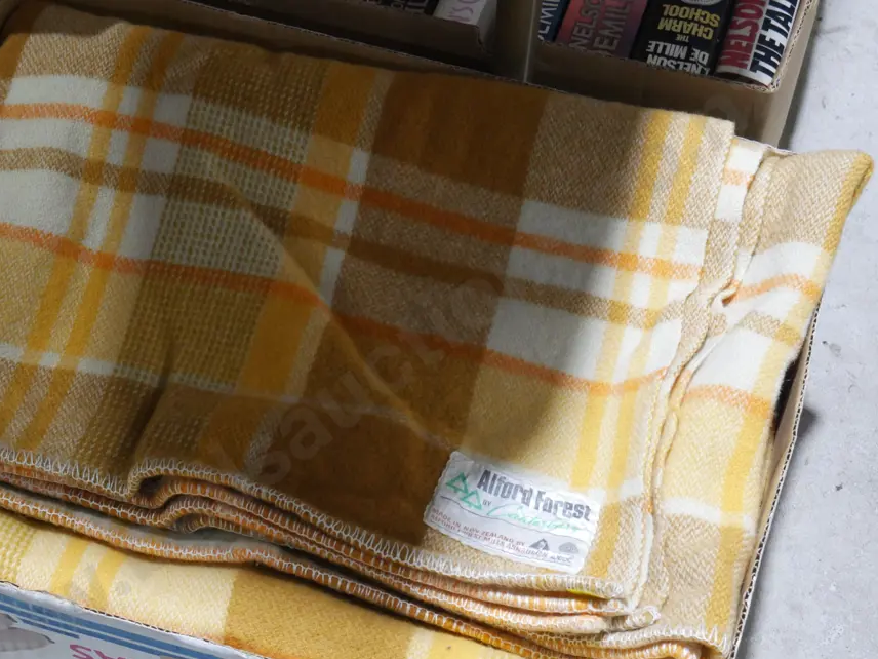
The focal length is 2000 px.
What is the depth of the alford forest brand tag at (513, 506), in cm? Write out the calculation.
Endpoints: (436, 486), (592, 544)
Real span ≈ 8.0 cm
Apparent span = √((592 − 436)² + (544 − 486)²) = 166 px
Depth = focal length × real span ÷ apparent span = 2000 × 8.0 ÷ 166 = 96.4 cm
